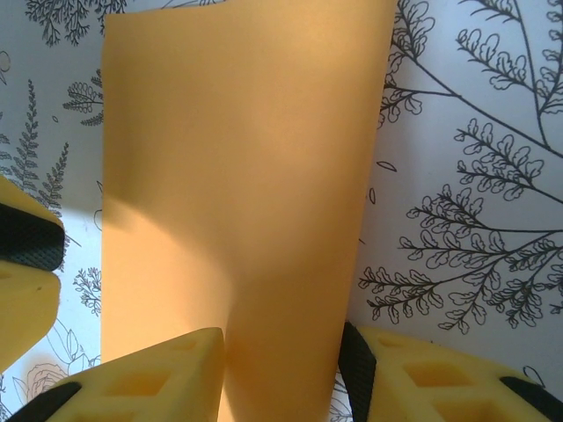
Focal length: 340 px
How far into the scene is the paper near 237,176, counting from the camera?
0.091 m

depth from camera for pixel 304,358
0.090 m

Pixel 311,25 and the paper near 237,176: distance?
0.040 m

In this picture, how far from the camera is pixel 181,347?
0.077 m

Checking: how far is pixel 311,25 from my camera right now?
0.076 m

